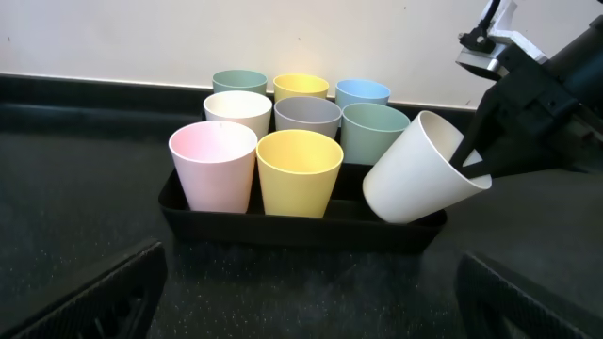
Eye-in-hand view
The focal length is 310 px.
[request] To move the white cup near (413, 184) toward the middle of the image, do I slide it left or right?
[reply] left
[request] If the green cup near (363, 133) were knocked directly away from the pink cup near (212, 145), would it slide toward the right or left edge of the picture?
[reply] right
[request] If the image's left-right axis were kept as is, which side of the white cup near (413, 184) would the pink cup near (212, 145) be on: left or right?
[reply] left
